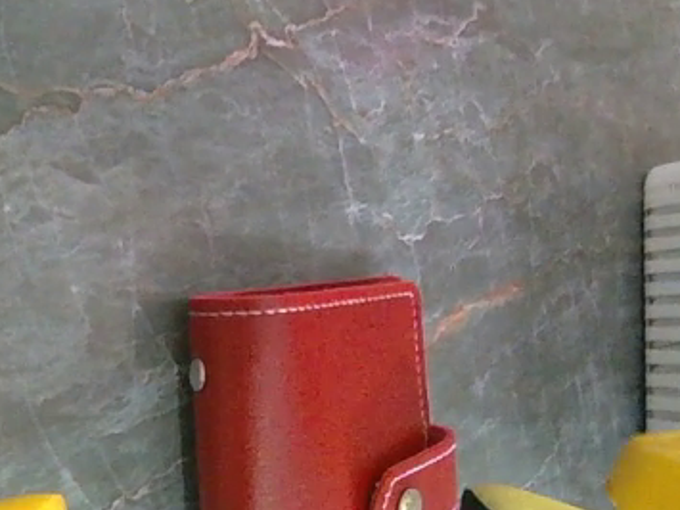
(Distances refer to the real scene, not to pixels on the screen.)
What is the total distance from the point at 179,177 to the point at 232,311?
0.112ft

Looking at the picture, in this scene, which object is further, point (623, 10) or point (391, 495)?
point (623, 10)

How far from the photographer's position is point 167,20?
0.164 meters

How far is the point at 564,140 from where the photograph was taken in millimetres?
303

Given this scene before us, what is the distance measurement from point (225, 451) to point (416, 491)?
5.2 centimetres

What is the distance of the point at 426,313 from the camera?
0.228 meters

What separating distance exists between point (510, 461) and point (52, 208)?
0.180 metres

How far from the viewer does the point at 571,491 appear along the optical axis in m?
0.288

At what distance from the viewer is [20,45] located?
138 mm

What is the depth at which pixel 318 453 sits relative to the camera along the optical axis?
0.162 metres

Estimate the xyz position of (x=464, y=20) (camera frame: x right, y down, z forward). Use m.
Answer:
(0.041, -0.078, 0.255)

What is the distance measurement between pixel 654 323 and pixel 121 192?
0.262m

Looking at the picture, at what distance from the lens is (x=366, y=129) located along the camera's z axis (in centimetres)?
21.4

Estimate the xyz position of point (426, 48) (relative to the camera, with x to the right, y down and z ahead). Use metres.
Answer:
(0.026, -0.064, 0.238)

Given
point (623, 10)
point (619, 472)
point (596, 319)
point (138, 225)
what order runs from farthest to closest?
1. point (623, 10)
2. point (596, 319)
3. point (619, 472)
4. point (138, 225)

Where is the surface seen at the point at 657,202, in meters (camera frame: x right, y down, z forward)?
(0.137, -0.023, 0.346)

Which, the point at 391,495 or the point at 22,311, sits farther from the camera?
the point at 391,495

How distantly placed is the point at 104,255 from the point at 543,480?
18.8 cm

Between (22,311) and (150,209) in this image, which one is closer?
(22,311)

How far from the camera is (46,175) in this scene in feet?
0.461

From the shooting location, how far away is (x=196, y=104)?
0.169 meters

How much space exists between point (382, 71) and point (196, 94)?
2.76 inches

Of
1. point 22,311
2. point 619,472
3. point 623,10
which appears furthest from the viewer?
point 623,10
